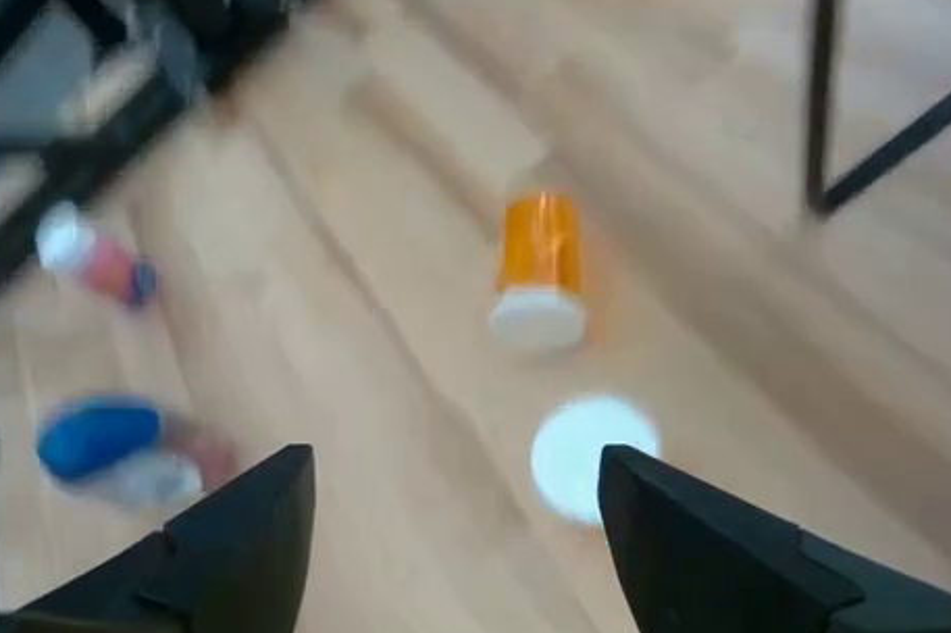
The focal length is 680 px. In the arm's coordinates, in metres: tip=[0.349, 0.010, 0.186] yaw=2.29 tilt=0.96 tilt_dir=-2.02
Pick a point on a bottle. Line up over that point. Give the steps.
Bottle: at (80, 252)
Where the gripper would land: (676, 617)
Gap right in the image ≈ -0.326 m
Gap up in the image ≈ 0.241 m
Image right, in the arm's axes = (cos(yaw), sin(yaw)) = (cos(2.29), sin(2.29)) = (-0.659, 0.752)
Image up, in the arm's axes = (-sin(yaw), cos(yaw)) = (-0.752, -0.659)
Move = gap right × image right + gap up × image up = -0.326 × (-0.659, 0.752) + 0.241 × (-0.752, -0.659) = (0.034, -0.404) m
Target = tip + move = (0.349, 0.010) + (0.034, -0.404) = (0.383, -0.394) m
Distance to move = √(0.034² + (-0.404)²) = 0.405 m
Lined up before the move (within 0.02 m)? 0.405 ≥ 0.02, so no
